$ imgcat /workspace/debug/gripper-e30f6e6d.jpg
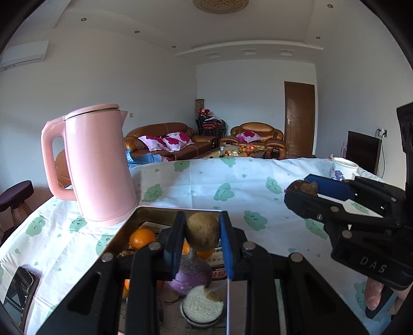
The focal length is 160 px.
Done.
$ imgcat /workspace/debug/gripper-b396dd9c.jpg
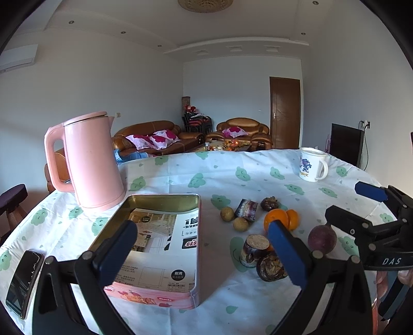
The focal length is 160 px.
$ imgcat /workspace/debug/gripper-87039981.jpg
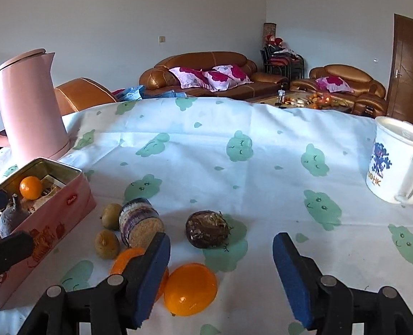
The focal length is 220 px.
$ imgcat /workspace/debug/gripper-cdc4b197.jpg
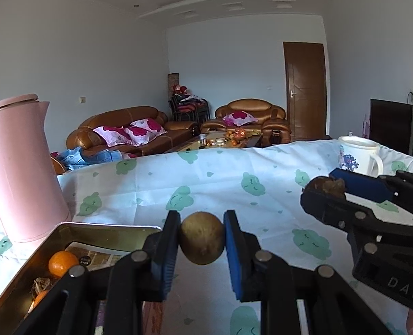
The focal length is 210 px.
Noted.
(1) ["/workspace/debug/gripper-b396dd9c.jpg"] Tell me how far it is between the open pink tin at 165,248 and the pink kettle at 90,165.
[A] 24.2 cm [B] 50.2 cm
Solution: A
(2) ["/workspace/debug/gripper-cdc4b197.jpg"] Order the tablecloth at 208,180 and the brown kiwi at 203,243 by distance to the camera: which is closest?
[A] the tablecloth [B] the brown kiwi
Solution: B
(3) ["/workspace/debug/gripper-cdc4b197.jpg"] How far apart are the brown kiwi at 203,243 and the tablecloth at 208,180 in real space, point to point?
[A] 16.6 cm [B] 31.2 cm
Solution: B
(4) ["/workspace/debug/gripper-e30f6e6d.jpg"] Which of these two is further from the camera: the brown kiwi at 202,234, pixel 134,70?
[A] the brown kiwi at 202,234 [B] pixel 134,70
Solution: B
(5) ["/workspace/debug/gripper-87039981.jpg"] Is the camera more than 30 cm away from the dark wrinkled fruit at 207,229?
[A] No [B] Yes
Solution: A
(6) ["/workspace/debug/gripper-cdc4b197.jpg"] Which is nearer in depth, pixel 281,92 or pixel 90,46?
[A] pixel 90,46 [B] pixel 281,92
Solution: A
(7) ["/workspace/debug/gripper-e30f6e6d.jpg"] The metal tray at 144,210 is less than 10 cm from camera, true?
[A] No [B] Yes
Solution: A
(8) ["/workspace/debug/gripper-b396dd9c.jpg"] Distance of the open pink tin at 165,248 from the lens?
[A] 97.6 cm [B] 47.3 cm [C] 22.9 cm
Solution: C
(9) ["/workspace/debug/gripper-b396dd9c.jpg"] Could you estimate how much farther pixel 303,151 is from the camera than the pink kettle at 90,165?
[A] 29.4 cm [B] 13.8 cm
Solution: B
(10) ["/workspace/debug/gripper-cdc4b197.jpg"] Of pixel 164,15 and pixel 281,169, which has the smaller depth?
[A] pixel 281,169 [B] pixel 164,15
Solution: A
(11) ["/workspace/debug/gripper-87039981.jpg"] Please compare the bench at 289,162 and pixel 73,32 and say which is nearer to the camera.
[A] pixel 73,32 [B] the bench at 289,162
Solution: B
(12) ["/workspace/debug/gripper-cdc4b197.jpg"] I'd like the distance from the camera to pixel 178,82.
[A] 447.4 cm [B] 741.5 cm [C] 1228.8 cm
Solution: A
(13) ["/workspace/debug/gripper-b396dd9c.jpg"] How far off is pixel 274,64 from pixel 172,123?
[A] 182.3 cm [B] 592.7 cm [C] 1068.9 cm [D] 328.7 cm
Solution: D
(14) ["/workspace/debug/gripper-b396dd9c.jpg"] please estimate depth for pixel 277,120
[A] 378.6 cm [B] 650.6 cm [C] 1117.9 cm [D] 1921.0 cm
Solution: A
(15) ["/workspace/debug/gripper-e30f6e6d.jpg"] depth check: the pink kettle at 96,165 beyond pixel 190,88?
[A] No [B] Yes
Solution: A
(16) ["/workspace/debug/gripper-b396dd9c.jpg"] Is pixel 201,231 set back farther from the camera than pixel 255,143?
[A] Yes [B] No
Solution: B
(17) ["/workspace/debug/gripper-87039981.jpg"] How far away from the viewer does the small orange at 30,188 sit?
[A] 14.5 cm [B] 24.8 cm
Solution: B
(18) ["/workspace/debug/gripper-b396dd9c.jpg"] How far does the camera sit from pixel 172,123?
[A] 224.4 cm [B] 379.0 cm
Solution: B
